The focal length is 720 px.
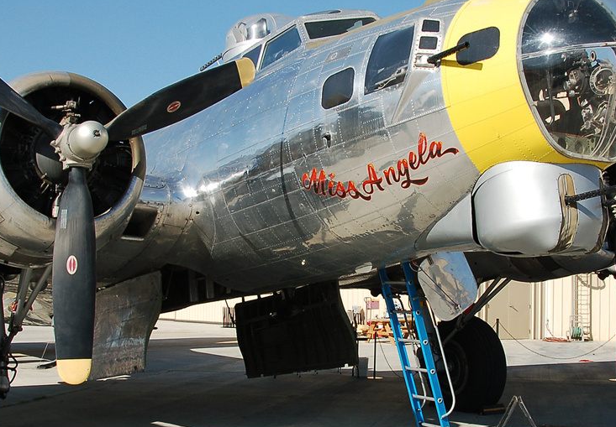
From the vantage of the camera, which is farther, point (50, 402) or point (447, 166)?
point (50, 402)

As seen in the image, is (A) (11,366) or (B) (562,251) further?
(A) (11,366)

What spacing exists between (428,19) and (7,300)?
14031mm

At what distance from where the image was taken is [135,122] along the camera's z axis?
650 centimetres

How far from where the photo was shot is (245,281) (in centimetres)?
819

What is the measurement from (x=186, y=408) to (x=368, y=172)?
549 cm

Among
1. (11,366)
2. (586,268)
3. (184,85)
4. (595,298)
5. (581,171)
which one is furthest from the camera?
(595,298)

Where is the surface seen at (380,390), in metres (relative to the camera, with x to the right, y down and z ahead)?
(1.20, 2.95, 11.94)

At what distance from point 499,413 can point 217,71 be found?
223 inches

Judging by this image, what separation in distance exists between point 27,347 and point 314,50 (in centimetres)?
1713

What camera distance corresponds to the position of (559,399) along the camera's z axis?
10.6 meters

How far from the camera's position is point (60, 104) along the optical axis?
702cm

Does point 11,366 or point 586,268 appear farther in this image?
point 11,366

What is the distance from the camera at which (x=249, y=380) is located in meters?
14.1

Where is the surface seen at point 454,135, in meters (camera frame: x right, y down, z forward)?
(1.16, -0.62, 5.72)

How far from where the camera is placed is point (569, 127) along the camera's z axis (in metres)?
5.49

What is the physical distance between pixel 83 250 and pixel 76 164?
74 centimetres

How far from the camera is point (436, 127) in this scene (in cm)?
578

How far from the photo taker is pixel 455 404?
30.8 feet

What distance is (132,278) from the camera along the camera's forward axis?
28.1 feet

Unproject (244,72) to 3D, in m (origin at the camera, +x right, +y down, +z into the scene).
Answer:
(-0.59, -1.31, 6.78)

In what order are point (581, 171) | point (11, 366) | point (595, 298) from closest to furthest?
point (581, 171), point (11, 366), point (595, 298)

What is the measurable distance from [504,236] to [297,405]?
5621 mm
